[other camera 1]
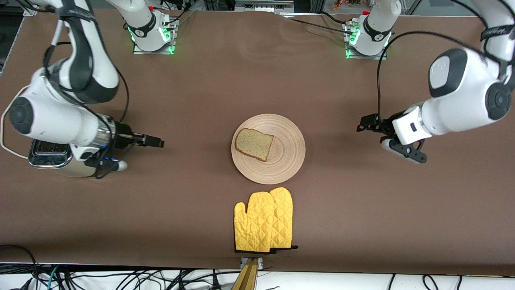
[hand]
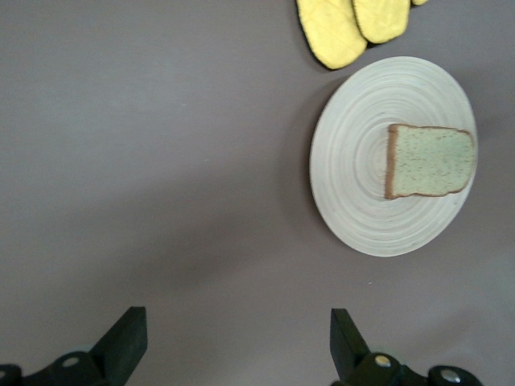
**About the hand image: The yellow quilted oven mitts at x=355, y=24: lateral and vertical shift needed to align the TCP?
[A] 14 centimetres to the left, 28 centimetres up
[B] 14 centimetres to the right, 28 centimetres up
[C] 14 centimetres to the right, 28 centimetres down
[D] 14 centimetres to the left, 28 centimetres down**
B

